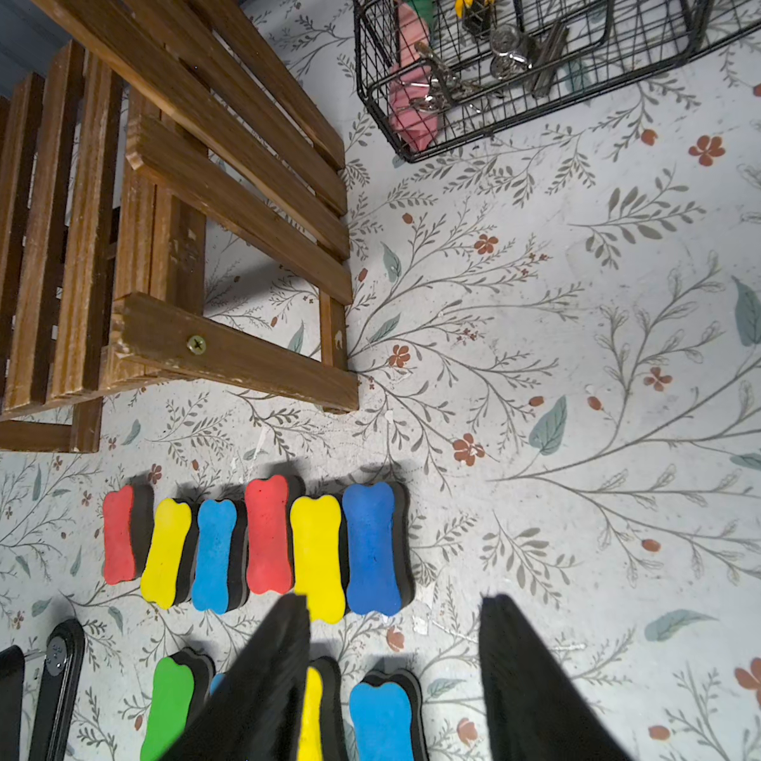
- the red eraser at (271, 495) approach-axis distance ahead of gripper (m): 0.166
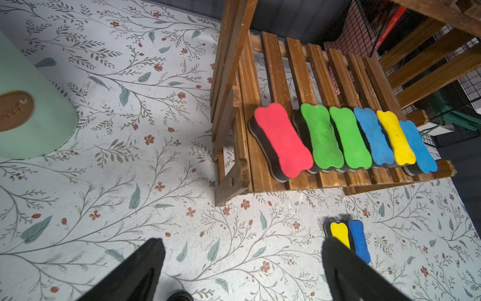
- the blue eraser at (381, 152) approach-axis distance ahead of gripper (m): 0.105
